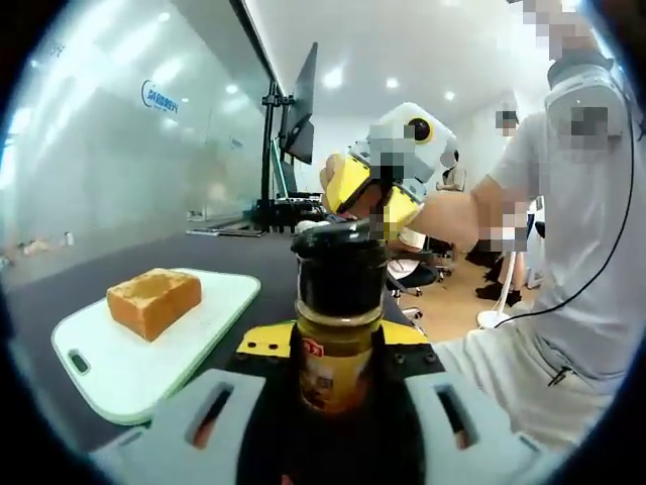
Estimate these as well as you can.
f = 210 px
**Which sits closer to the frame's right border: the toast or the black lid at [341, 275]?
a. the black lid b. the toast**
a

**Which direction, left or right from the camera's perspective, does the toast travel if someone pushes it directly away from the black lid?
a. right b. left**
b

